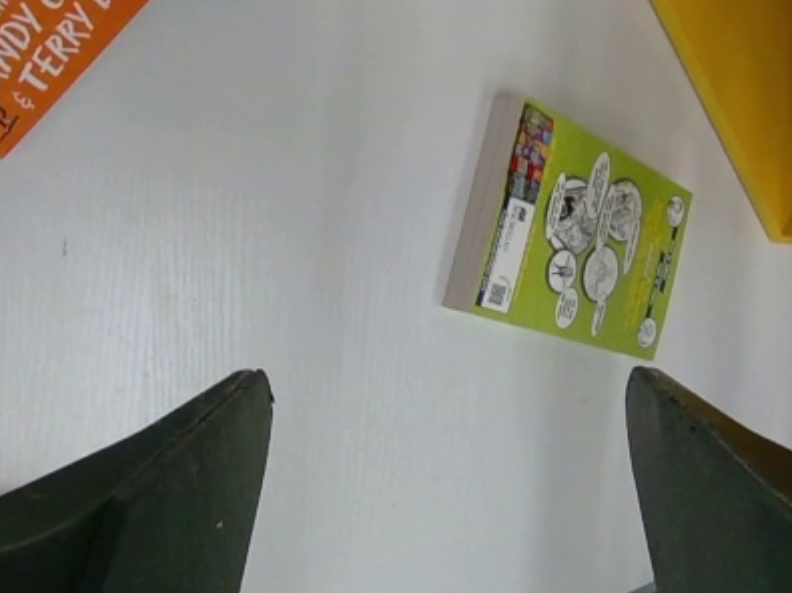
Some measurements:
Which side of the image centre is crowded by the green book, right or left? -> right
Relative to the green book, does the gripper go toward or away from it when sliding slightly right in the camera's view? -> toward
